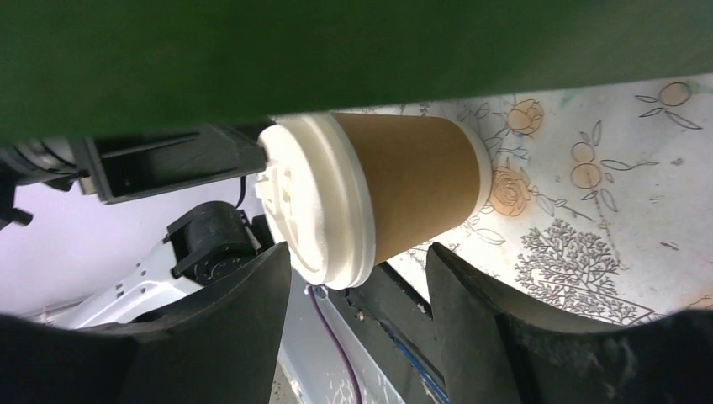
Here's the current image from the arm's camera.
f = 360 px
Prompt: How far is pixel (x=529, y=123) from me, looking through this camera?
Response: 17.2 cm

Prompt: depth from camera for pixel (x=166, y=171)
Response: 18.5 cm

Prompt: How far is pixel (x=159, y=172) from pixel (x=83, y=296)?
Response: 64.3 cm

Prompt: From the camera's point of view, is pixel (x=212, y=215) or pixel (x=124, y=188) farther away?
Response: Pixel (x=212, y=215)

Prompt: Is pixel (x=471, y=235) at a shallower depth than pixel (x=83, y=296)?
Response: Yes

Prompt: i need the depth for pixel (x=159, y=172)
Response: 18.5 cm

